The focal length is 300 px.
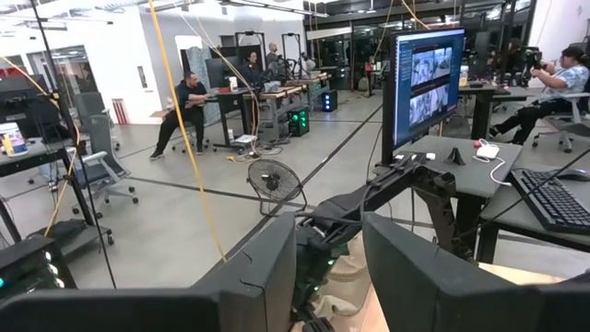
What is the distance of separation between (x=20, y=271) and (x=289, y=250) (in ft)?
8.308

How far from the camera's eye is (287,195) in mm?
3048

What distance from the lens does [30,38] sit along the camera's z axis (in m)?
4.137

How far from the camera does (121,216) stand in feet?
10.765

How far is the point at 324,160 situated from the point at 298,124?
65.10 inches

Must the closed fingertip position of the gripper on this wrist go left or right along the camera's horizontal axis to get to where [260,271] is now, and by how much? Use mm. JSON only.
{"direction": "left", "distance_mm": 18}

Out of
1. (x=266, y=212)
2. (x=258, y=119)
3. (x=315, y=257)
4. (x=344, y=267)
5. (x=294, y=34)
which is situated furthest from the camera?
(x=294, y=34)

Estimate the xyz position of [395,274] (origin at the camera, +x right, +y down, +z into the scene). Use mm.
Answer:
(25, 27, 77)

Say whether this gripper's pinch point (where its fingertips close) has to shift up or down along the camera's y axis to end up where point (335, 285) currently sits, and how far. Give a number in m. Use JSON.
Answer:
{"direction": "down", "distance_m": 0.258}

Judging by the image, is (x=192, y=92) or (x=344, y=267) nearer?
(x=344, y=267)

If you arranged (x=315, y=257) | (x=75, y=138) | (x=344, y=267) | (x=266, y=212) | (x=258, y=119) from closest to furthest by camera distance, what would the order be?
1. (x=315, y=257)
2. (x=344, y=267)
3. (x=75, y=138)
4. (x=266, y=212)
5. (x=258, y=119)

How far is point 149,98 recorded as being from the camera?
6.206 m

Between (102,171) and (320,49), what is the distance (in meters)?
4.845

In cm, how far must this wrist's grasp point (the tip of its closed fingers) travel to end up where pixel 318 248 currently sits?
39.7

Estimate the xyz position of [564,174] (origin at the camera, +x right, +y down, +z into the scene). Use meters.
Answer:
(1.111, 0.024, 1.227)

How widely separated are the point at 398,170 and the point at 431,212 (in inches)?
6.35

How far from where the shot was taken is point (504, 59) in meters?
3.358

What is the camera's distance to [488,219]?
1.030 meters

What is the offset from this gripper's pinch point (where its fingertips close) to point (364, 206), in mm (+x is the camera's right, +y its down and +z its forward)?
(108, 46, 414)

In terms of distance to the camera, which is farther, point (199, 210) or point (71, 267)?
point (199, 210)

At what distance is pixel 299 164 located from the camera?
4414 mm

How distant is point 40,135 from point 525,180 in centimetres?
303.9

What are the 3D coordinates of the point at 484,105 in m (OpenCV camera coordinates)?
(2.077, -0.705, 3.286)

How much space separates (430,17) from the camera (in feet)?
17.240

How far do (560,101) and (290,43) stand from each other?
4729mm

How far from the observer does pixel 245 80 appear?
5.072 metres
